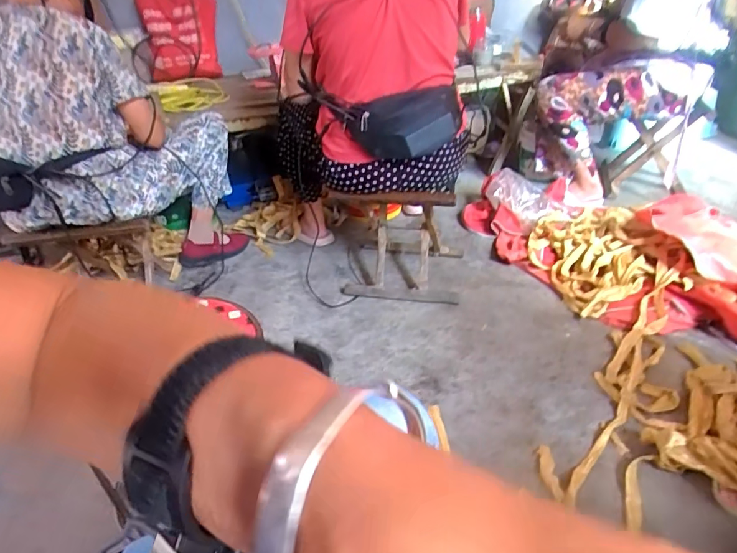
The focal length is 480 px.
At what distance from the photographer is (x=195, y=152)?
1342 mm

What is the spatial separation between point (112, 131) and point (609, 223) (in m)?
1.397

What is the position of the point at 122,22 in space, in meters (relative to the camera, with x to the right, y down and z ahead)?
(-1.038, -1.072, 2.005)

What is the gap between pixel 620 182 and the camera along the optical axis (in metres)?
1.944

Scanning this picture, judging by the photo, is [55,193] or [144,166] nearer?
[55,193]

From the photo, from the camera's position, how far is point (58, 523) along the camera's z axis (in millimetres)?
882

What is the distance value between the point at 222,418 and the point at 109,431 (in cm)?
8.3

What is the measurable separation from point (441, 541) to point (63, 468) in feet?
3.522

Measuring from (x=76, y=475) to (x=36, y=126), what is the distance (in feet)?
2.415

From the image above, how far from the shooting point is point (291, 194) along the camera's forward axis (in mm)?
1711

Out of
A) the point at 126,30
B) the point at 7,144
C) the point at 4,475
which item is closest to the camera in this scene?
the point at 4,475

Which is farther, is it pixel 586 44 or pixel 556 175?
pixel 586 44

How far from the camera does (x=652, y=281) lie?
4.290 ft

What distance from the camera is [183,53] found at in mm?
2021

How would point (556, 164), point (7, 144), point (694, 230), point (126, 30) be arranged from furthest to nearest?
1. point (126, 30)
2. point (556, 164)
3. point (694, 230)
4. point (7, 144)

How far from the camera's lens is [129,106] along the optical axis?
3.854 feet

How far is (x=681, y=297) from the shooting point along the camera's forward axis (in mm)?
1191

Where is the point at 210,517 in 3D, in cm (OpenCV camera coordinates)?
(-4.6, 6.9, 13.7)

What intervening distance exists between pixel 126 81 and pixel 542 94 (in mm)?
1355

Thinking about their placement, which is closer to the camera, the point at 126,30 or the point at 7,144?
the point at 7,144

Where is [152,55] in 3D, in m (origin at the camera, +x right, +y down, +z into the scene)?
(-0.920, -0.941, 2.029)

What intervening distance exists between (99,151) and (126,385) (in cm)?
115.5

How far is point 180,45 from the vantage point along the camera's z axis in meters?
2.036
